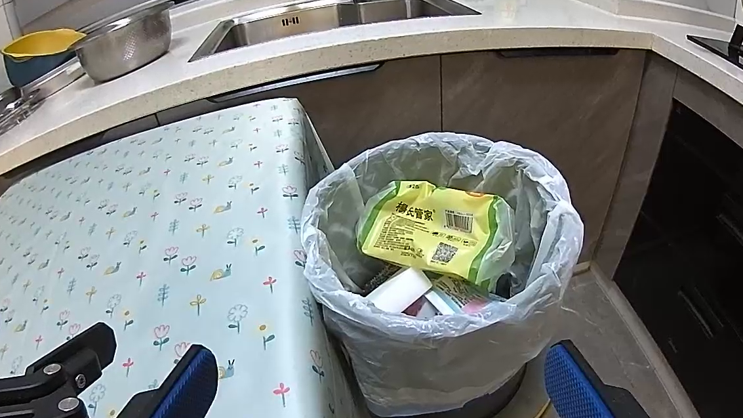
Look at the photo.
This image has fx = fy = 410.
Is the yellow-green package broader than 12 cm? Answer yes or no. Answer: No.
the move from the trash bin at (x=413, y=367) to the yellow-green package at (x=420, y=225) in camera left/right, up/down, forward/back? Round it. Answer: 2 cm right, 12 cm up, 11 cm forward.
